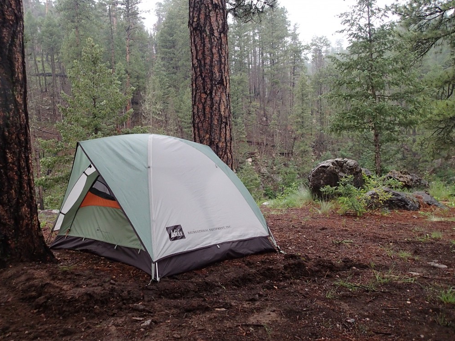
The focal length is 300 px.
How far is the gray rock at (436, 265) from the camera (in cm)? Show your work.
Edges: (428, 263), (447, 268)
Physical size ≈ 20.4 cm
Size in pixels = √((447 − 428)² + (268 − 263)²) = 20 px
Distance from the camera = focal length × physical size / size in pixels = 300 × 20.4 / 20 = 306.0 cm
